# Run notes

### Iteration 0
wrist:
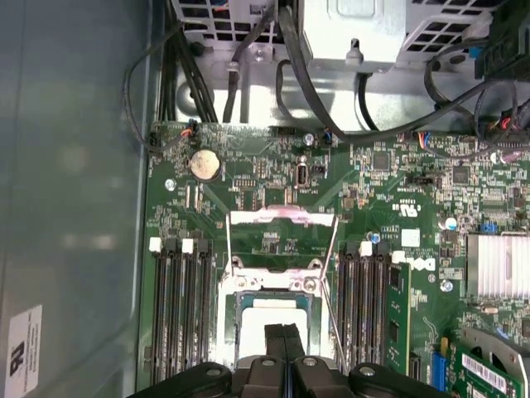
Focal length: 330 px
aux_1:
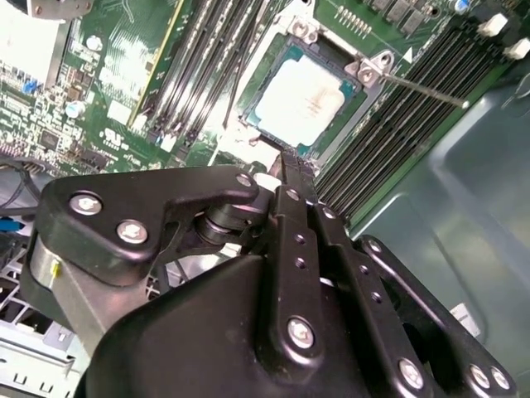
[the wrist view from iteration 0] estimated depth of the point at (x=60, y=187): 132 millimeters

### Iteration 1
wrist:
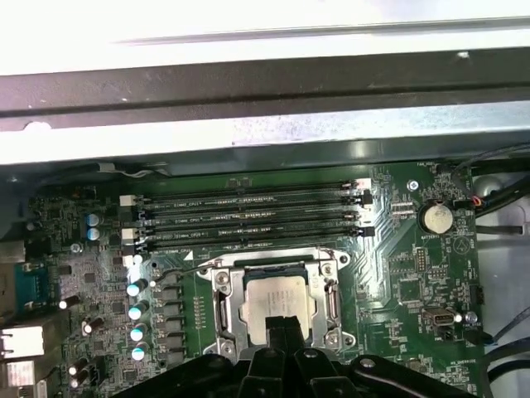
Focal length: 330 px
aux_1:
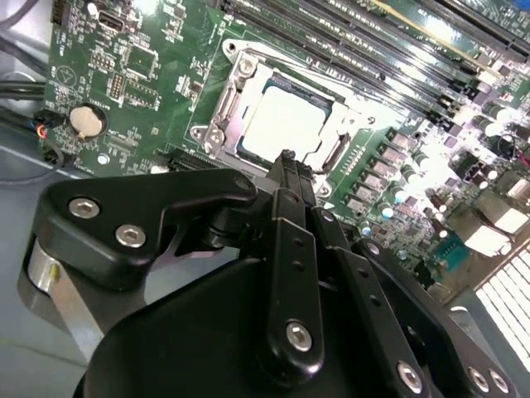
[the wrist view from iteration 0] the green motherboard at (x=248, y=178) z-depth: 229 millimeters
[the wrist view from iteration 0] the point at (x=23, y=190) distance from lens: 111 millimeters
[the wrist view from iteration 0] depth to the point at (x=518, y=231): 231 millimeters
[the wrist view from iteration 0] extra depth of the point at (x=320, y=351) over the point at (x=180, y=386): 130 millimeters
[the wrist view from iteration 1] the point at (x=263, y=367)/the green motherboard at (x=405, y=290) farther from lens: The green motherboard at (x=405, y=290)
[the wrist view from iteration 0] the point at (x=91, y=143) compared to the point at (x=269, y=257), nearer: The point at (x=91, y=143)
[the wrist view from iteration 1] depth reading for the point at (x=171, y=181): 217 millimeters
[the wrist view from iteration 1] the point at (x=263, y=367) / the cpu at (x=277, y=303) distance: 112 millimeters
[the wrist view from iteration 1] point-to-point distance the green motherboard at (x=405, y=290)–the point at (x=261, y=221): 111 millimeters
